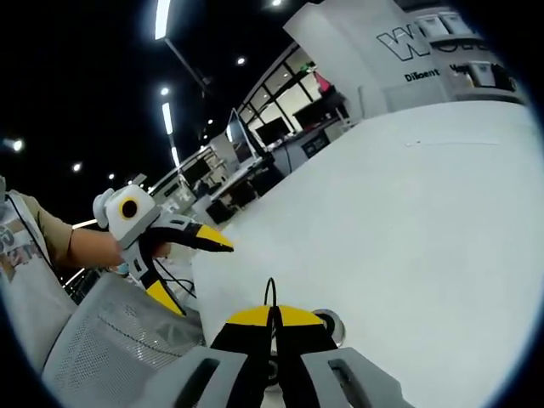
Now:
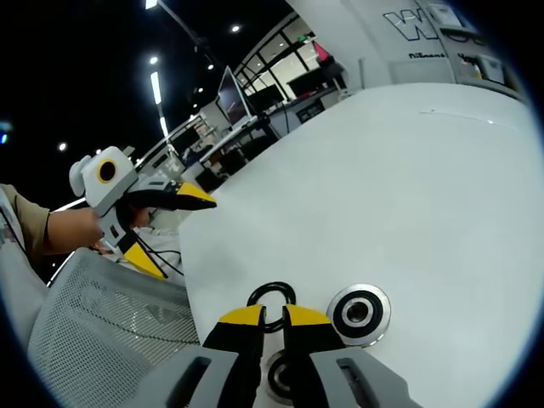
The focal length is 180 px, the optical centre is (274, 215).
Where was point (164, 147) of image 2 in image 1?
[175, 176]
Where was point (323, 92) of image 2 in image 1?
[327, 123]
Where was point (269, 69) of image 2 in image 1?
[274, 100]
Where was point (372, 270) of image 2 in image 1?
[342, 297]
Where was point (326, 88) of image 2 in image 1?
[330, 119]
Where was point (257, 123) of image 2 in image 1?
[262, 163]
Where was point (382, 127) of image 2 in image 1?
[372, 166]
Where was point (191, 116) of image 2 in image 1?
[202, 147]
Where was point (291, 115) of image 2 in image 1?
[297, 149]
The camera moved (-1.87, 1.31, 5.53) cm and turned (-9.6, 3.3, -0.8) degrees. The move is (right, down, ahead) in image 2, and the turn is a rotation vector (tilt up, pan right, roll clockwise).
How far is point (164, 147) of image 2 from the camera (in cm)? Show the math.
Match in image 1: (175, 176)
Lens distortion: too large to triangulate
Depth by eye ≈ 341.8 cm
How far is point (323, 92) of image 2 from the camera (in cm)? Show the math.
Match in image 1: (327, 123)
Lens distortion: too large to triangulate
Depth by eye ≈ 157.0 cm
